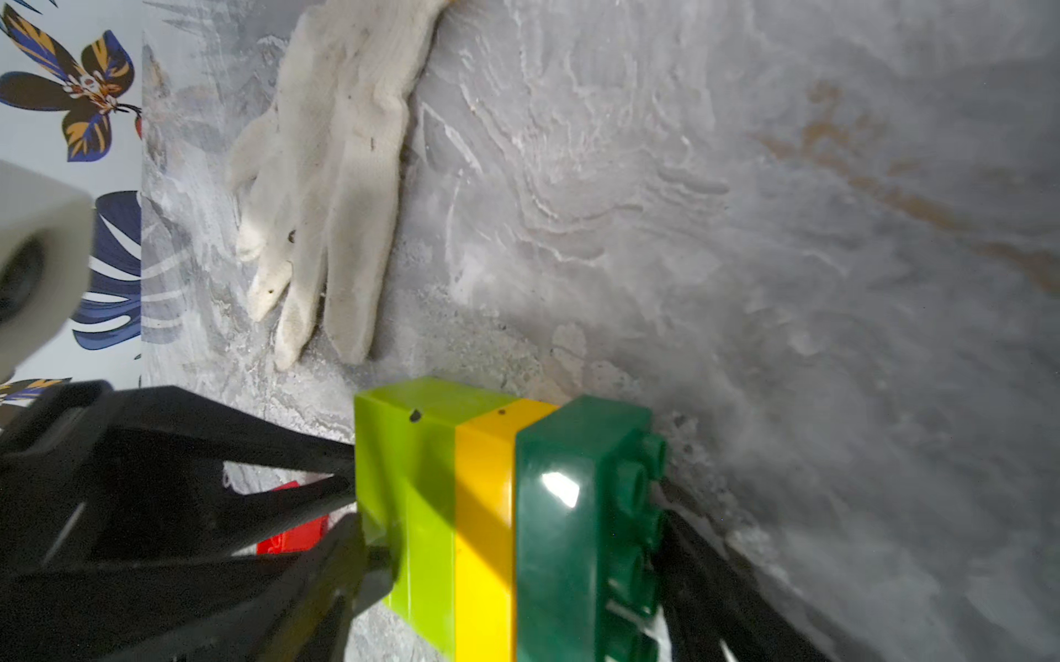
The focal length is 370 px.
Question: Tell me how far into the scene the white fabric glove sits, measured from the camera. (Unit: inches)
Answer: The camera sees the white fabric glove at a depth of 5.8in.

